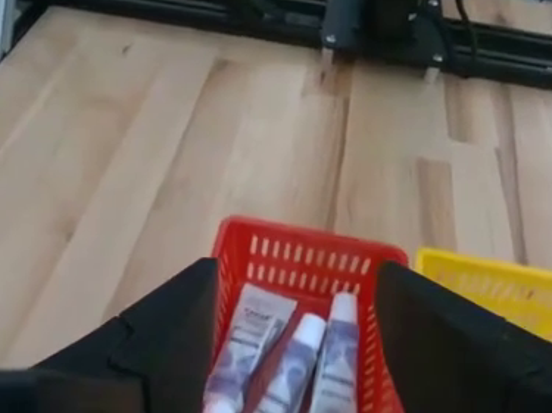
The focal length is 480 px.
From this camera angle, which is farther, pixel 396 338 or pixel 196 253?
pixel 196 253

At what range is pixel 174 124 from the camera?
412 millimetres

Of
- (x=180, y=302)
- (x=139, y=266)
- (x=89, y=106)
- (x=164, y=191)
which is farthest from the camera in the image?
(x=89, y=106)

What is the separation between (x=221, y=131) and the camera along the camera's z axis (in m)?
0.411

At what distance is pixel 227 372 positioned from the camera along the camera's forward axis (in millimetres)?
265

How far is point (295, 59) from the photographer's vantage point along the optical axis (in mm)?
483

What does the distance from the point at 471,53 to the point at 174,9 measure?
30.7cm

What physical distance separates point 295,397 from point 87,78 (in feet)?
1.119

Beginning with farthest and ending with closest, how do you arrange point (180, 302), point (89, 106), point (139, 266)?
point (89, 106) → point (139, 266) → point (180, 302)

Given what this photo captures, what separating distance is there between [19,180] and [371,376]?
0.290 m

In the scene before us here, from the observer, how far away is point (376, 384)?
26.7 cm

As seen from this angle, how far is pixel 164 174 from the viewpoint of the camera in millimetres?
376

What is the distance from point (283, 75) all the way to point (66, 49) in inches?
8.47

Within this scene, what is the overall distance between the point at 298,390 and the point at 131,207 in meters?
0.182

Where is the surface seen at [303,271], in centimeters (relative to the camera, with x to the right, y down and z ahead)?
(1.7, 4.1, 30.8)

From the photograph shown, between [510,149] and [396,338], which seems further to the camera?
[510,149]

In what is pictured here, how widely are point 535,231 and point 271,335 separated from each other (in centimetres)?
23.1

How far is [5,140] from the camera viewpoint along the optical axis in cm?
38.2

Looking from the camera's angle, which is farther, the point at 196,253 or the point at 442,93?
the point at 442,93

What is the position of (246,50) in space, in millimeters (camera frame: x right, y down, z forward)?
(-31, -159, 484)

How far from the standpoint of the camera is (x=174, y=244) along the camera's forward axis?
0.339m

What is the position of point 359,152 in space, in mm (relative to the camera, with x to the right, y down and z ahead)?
(71, -47, 411)

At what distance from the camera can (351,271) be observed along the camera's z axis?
0.302 metres
